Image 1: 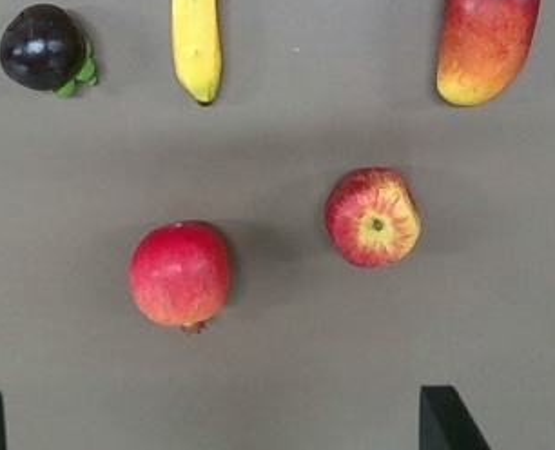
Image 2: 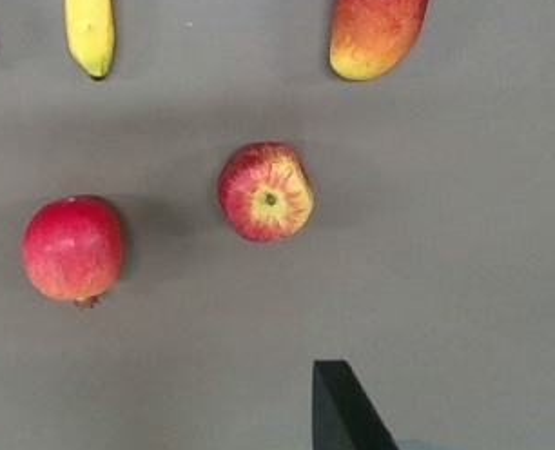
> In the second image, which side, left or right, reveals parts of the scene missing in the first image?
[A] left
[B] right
B
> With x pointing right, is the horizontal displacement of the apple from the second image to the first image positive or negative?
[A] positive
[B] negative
A
